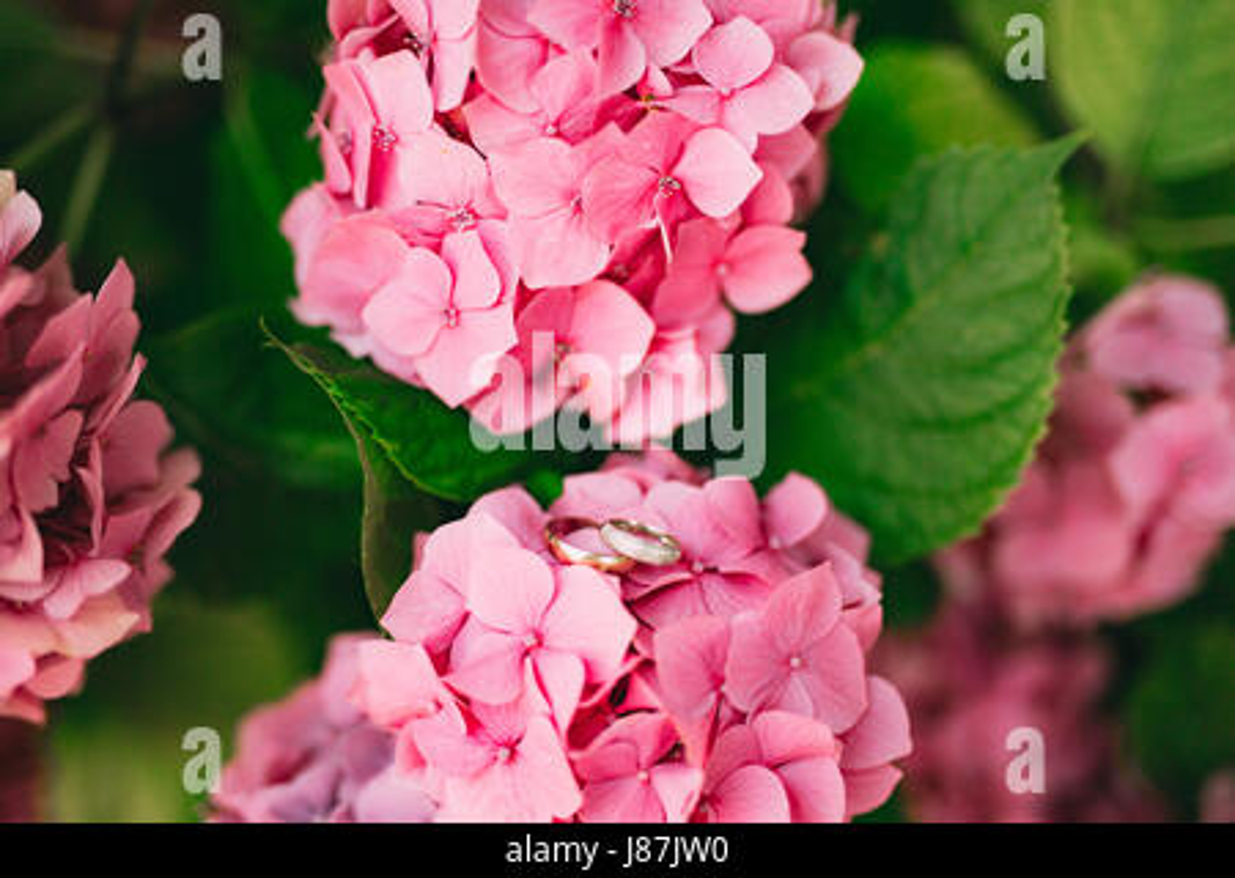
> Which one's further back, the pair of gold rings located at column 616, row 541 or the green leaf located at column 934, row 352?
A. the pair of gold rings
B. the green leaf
B
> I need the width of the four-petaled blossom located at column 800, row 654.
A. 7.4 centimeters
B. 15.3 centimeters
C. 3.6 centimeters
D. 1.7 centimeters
C
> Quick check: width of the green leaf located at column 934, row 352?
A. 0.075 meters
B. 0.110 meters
A
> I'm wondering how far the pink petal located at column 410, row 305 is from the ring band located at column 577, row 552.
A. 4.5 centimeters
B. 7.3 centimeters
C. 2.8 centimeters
B
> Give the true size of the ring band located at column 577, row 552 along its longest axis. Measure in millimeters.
23 millimeters.
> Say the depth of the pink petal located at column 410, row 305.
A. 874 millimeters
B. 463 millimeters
B
